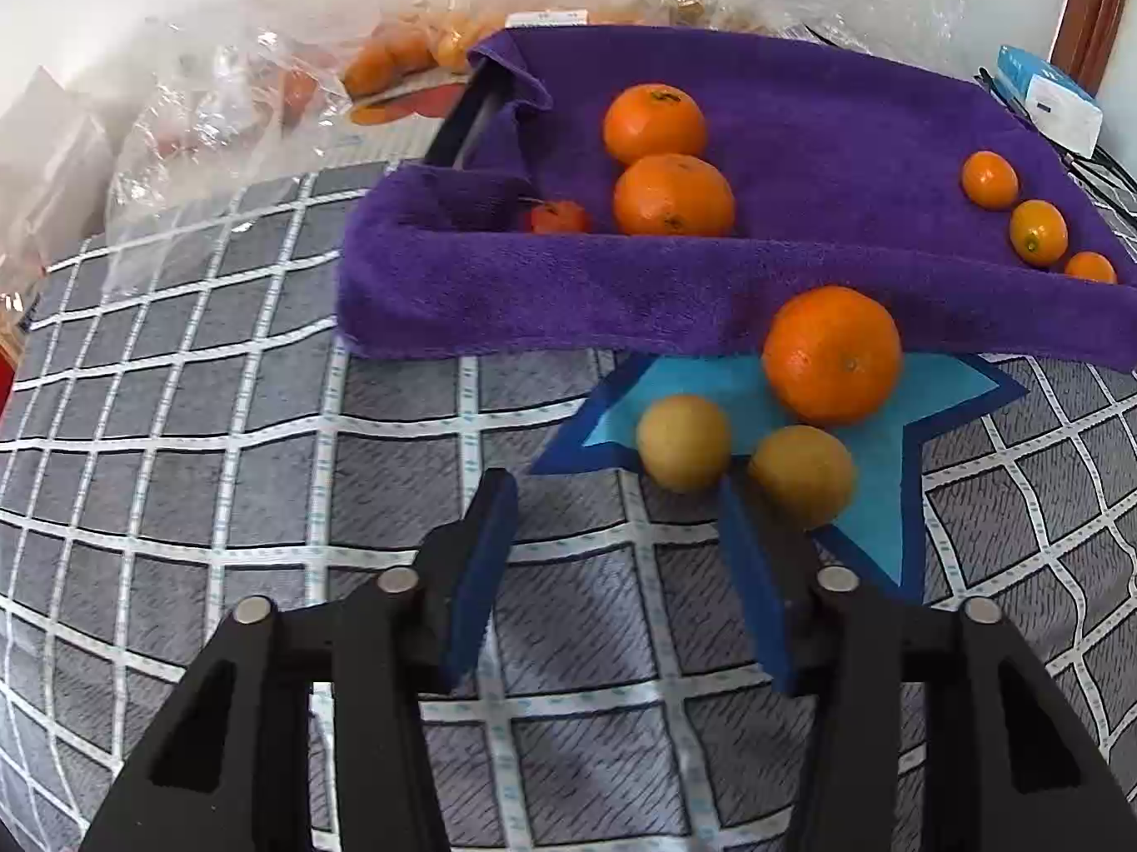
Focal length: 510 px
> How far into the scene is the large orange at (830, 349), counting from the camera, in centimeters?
12.4cm.
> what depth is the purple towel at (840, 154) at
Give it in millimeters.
Approximately 231mm.
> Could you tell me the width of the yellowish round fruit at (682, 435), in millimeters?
23mm wide.
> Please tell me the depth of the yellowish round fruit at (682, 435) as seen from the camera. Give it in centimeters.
11.9cm or so.
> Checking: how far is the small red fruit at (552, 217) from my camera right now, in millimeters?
The camera is 162mm from the small red fruit at (552, 217).
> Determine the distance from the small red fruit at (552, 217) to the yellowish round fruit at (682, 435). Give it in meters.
0.085m or so.
